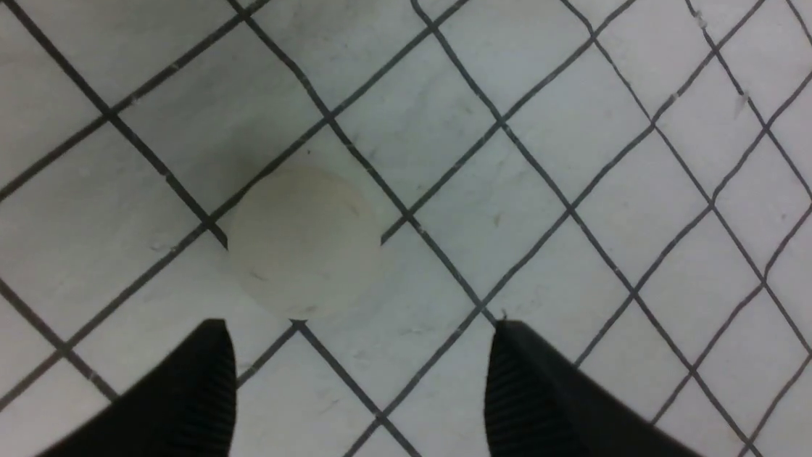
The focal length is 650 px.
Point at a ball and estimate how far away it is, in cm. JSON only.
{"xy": [304, 234], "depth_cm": 15.5}
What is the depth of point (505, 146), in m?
0.219
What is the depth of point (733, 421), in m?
0.247
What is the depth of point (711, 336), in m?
0.246
